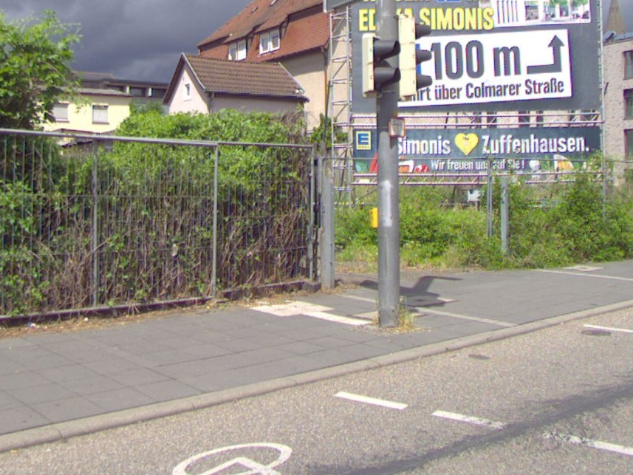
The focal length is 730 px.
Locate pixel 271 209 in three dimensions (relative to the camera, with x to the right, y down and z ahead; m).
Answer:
(-0.62, -0.36, 9.81)

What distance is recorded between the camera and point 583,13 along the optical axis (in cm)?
1835

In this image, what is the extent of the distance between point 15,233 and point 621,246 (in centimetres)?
1242

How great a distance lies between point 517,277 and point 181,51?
20235 mm

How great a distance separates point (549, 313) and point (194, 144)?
15.0ft

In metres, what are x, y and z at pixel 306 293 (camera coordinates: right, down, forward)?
(-0.16, 0.71, 9.74)

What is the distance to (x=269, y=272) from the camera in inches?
392

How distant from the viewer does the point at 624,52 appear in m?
67.9

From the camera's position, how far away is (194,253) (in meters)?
8.74

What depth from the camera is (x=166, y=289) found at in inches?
332

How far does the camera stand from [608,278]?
493 inches

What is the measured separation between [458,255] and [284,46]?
2721 cm

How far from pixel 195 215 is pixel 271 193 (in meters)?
1.34

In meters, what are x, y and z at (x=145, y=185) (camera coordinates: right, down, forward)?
(-2.01, -0.58, 8.38)

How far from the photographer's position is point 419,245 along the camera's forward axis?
1454 centimetres

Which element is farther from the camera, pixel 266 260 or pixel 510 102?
pixel 510 102

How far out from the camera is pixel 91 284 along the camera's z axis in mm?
7743

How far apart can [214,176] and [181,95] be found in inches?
856

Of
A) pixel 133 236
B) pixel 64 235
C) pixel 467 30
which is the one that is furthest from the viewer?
pixel 467 30

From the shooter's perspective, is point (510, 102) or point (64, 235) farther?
point (510, 102)

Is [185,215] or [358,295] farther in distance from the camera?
[358,295]

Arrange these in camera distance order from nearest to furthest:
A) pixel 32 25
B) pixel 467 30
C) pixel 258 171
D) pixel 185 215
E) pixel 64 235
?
pixel 32 25, pixel 64 235, pixel 185 215, pixel 258 171, pixel 467 30

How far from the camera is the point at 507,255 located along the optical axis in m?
14.2
